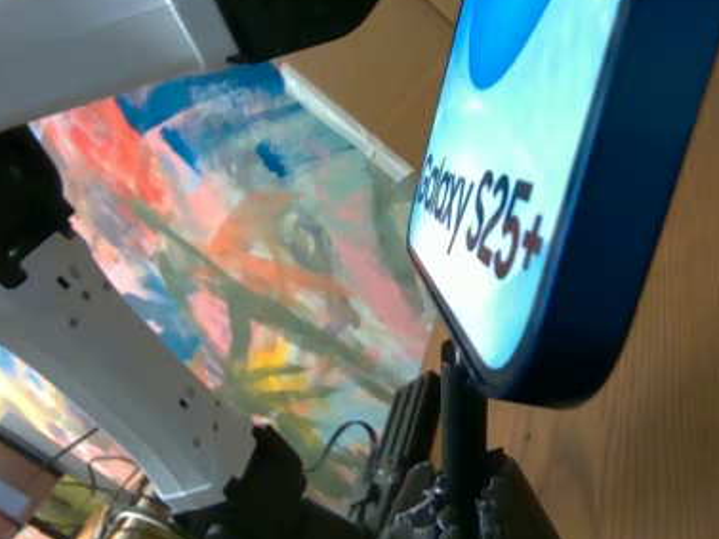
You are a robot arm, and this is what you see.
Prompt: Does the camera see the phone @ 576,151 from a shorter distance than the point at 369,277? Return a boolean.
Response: True

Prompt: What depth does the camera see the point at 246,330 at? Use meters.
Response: 1.319 meters.

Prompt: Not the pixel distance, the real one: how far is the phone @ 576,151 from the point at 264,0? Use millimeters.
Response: 199 millimeters.

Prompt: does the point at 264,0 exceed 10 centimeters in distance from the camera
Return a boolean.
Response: True

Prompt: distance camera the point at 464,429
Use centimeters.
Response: 8.8 centimeters.

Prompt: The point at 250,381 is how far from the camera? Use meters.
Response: 1.431 meters.

